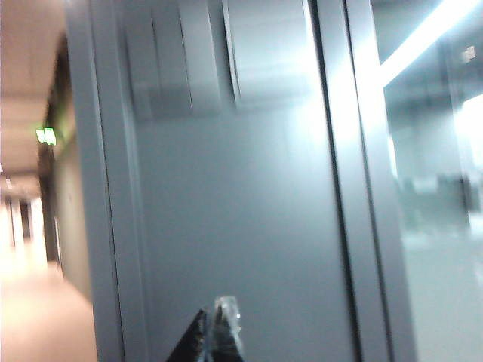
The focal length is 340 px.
Along the gripper frame's vertical axis, how far is the wider plate at x=268, y=49 from where the gripper points? Answer in a sentence.
Moving 0.4 inches up aligns it.
Relative to my gripper, is the wider plate at x=268, y=49 on the left or the right? Tell me briefly.
Should be right.
How far in front of the end effector tip, along its axis, is the wider plate at x=268, y=49? Tell me briefly.
Roughly 12.5 inches.
